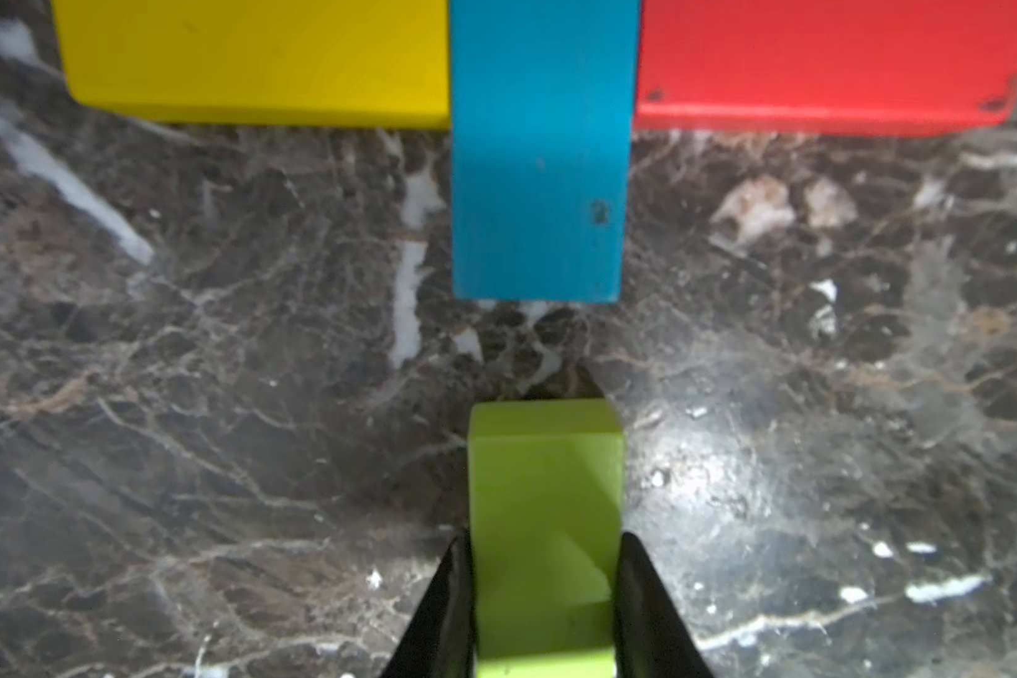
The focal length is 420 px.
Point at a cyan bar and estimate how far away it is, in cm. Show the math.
Position in the image: (540, 147)
Opposite edges: (451, 128), (631, 128)
Apparent span = 631 - 451 = 180 px
True span ≈ 2.9 cm
Distance = focal length · true span / apparent span = 420 · 2.9 / 180 = 6.8 cm
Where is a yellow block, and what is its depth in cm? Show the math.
Position in the image: (251, 38)
Opposite edges: (59, 41), (448, 41)
Apparent span = 448 - 59 = 389 px
True span ≈ 6.1 cm
Distance = focal length · true span / apparent span = 420 · 6.1 / 389 = 6.6 cm
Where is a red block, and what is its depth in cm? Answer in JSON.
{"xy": [835, 38], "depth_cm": 6.5}
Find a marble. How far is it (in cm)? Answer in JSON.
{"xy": [207, 374], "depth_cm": 9.1}
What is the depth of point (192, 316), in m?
0.09
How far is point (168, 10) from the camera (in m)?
0.06
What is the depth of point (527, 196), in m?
0.07
